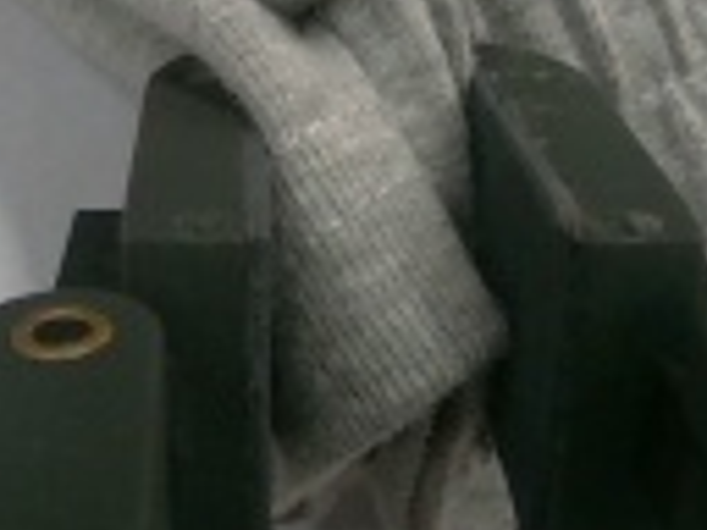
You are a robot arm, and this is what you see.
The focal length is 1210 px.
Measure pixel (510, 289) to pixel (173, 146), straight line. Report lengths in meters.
0.024 meters
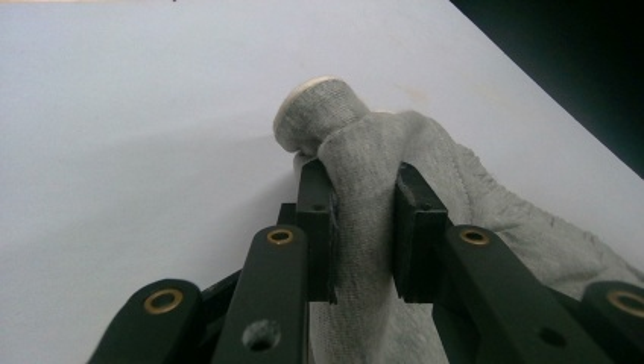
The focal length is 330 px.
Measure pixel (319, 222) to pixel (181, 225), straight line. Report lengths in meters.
0.098 meters
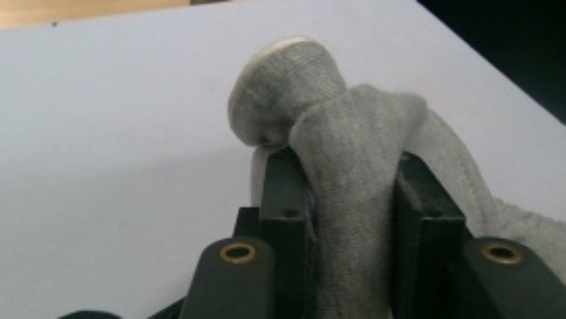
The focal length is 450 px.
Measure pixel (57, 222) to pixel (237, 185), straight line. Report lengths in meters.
0.091 meters
